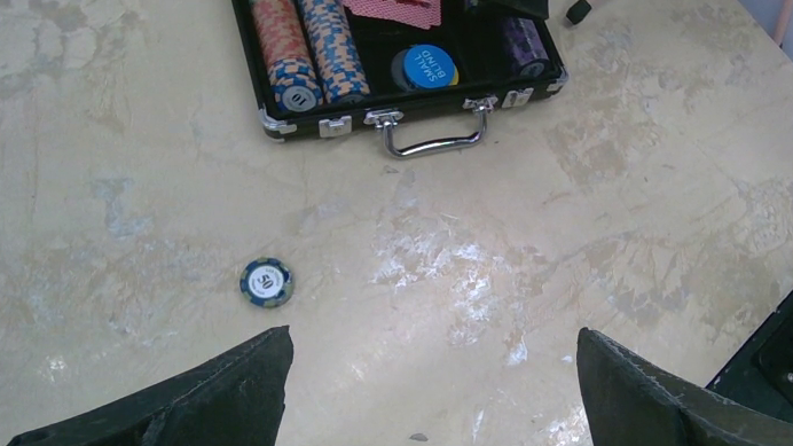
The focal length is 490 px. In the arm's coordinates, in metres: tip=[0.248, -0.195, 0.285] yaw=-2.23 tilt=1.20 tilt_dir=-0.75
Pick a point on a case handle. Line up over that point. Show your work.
Case handle: at (386, 117)
Spot straight below the gripper: (375, 397)
Error right in the image ≈ -0.006 m, ignoring height (the point only appears right of the landing spot because of the viewpoint)
Error up in the image ≈ 0.237 m
Image right, in the arm's axes = (cos(yaw), sin(yaw)) = (cos(-2.23), sin(-2.23)) = (-0.612, -0.790)
Image up, in the arm's axes = (-sin(yaw), cos(yaw)) = (0.790, -0.612)
Move = error right * image right + error up * image up = -0.006 * (-0.612, -0.790) + 0.237 * (0.790, -0.612) = (0.191, -0.140) m
New position = tip + move = (0.248, -0.195) + (0.191, -0.140) = (0.439, -0.335) m
Length of the move = sqrt(0.191^2 + (-0.140)^2) = 0.237 m
Lined up to begin with (within 0.02 m)? 0.237 >= 0.02, so no
